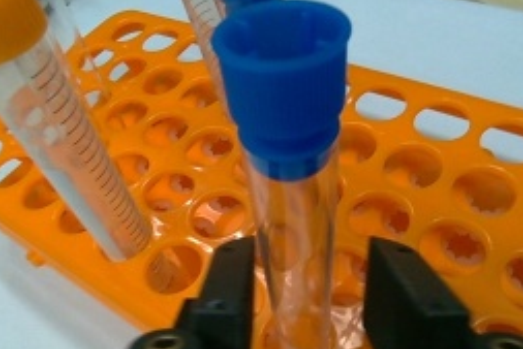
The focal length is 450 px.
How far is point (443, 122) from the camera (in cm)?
20.9
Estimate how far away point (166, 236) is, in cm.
14.3
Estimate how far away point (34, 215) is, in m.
0.16
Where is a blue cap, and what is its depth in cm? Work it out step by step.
Location: (280, 40)
Opposite edges: (226, 90), (344, 90)
Size in pixels = 344 - 226 = 118 px
Physical size ≈ 1.3 cm
Distance = focal length × physical size / size in pixels = 450 × 1.3 / 118 = 5.0 cm
